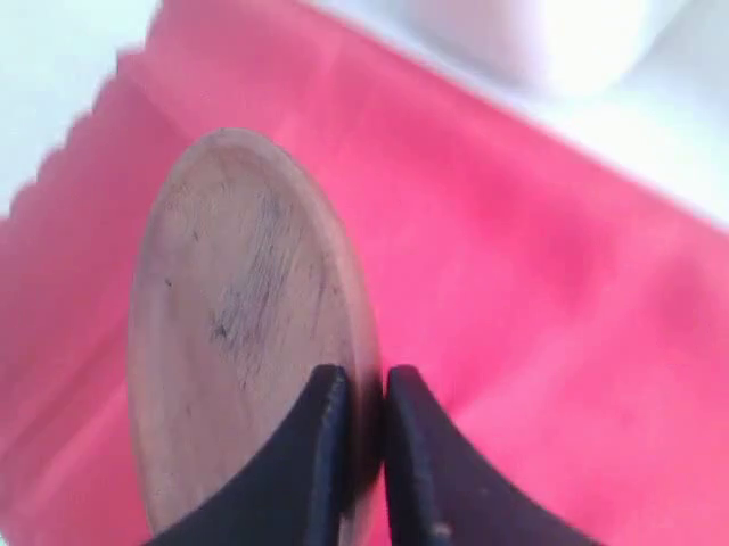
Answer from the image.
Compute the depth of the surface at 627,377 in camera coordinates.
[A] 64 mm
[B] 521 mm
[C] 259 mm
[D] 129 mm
C
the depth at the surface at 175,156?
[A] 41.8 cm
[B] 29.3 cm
A
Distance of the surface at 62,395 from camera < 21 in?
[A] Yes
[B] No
A
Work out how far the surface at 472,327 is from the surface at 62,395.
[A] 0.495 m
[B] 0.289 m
B
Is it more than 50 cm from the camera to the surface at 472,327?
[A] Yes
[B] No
B
